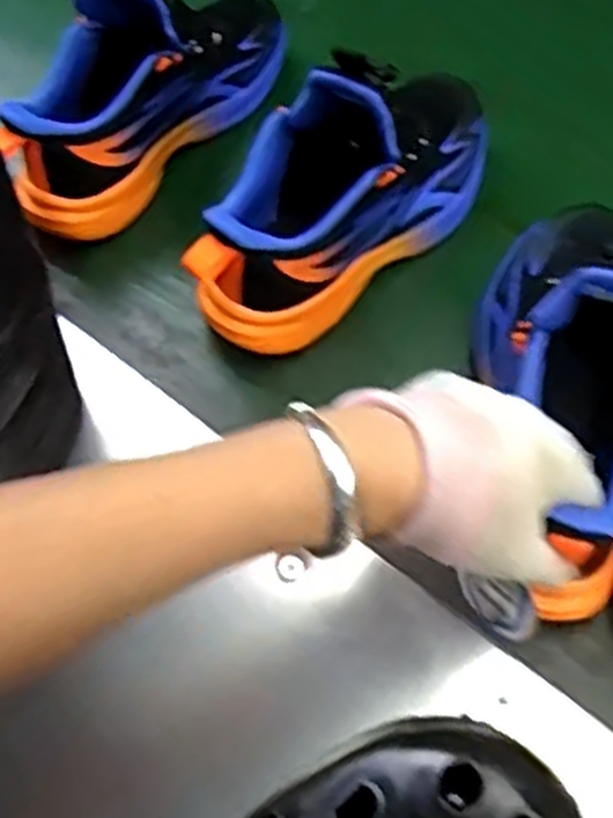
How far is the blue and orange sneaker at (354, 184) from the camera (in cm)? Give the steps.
Edge pixels: (210, 329), (461, 79)
Physical size parallel to the image plane ≈ 21.5 cm
Size in the image = √((461 - 210)² + (329 - 79)²) = 354 px
Focal length ≈ 900 px
Distance from the camera = focal length · physical size / size in the image = 900 · 21.5 / 354 = 54.7 cm
